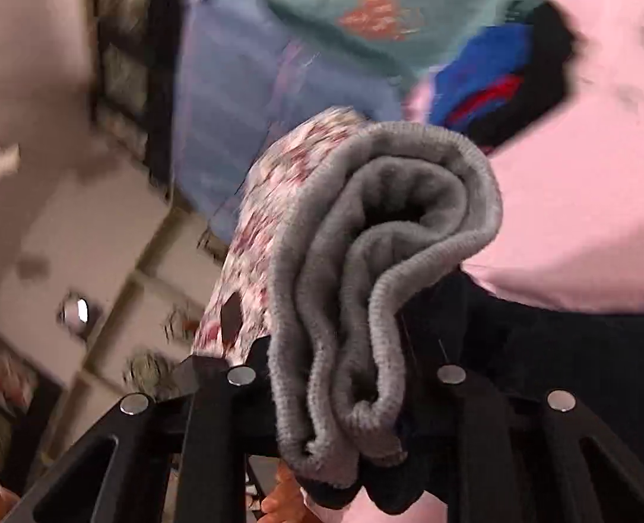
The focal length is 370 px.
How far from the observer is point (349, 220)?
85 millimetres

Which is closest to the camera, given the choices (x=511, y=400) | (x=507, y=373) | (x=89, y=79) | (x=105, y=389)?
(x=511, y=400)

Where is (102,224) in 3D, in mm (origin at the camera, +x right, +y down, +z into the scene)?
(-1607, -216, 2313)

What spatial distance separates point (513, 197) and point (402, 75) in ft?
1.785

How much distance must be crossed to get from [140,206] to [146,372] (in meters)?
1.183

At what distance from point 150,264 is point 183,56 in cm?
179.3

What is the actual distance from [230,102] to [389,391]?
1161mm

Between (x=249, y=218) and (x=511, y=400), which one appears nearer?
(x=511, y=400)

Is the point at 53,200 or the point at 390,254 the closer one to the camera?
the point at 390,254

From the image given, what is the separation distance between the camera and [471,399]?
70mm

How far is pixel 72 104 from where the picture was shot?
2069 millimetres

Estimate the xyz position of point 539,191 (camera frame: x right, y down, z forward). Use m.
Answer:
(0.222, -0.067, 0.321)

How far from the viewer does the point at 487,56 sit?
399 mm

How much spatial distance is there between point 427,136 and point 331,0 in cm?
72.3

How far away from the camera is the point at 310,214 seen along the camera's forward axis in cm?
8.4

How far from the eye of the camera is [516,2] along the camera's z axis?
0.428 metres

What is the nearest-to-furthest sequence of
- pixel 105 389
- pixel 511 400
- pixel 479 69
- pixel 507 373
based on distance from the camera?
pixel 511 400 → pixel 507 373 → pixel 479 69 → pixel 105 389

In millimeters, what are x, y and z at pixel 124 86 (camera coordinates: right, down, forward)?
(-1064, -869, 1549)

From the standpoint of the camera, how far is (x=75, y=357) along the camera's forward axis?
208.0cm

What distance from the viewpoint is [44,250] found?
212.3 centimetres

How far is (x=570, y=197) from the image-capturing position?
27.6 cm

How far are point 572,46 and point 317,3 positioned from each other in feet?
1.759

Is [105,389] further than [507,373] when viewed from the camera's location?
Yes
